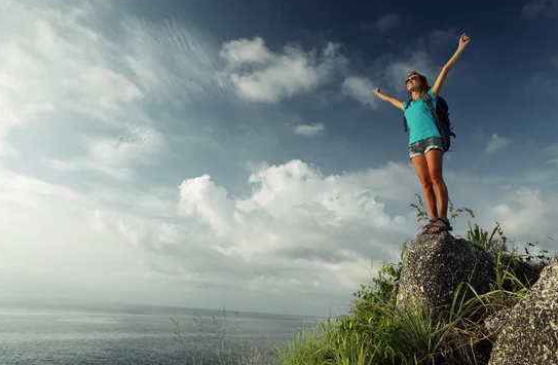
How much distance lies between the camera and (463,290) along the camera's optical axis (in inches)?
202

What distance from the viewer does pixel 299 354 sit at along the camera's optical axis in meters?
6.25

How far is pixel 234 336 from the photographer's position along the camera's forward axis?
33374mm

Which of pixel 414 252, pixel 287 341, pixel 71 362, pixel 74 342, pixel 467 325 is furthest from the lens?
pixel 74 342

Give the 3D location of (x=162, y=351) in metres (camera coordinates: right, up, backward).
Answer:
(-6.51, -9.46, -19.97)

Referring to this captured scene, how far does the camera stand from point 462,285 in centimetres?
515

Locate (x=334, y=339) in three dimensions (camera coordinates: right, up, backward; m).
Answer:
(0.90, -2.54, -5.74)

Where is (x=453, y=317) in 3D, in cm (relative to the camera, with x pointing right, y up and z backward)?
(243, -187, -495)

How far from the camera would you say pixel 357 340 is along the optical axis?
4626 mm

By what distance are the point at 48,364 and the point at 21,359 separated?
185 centimetres

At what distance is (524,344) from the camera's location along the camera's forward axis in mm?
3286

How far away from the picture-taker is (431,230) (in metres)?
5.95

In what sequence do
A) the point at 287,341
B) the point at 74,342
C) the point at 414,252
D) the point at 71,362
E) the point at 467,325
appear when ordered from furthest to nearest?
the point at 74,342 > the point at 71,362 > the point at 287,341 > the point at 414,252 > the point at 467,325

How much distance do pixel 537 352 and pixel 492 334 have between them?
125 cm

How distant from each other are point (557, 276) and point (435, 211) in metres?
2.99

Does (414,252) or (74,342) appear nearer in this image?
(414,252)

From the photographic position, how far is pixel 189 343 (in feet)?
79.1

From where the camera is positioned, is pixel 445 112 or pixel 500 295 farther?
pixel 445 112

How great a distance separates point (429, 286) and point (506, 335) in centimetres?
161

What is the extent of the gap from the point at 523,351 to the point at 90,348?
22.3 m

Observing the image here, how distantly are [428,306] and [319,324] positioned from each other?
7.47 feet

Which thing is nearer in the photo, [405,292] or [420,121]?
[405,292]

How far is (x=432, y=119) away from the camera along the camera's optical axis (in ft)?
20.9
